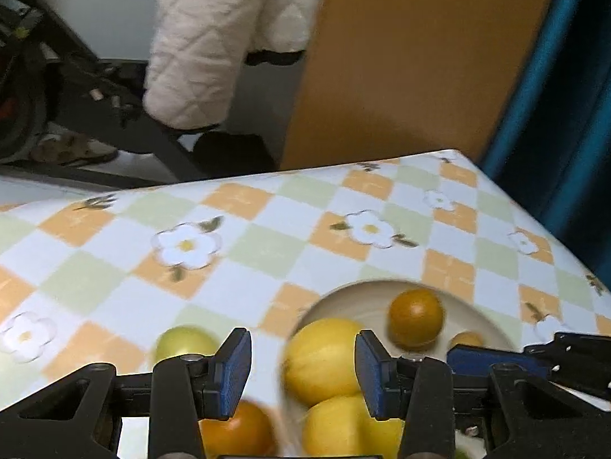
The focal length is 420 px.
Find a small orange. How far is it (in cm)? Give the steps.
Pixel: (416, 320)
Opposite edges: (416, 288), (416, 350)
Size in pixels = 350 - 288 = 62 px
Actual size: about 4.6 cm
Depth = focal length * actual size / size in pixels = 420 * 4.6 / 62 = 31.2 cm
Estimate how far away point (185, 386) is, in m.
0.09
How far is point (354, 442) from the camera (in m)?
0.20
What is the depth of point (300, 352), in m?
0.23
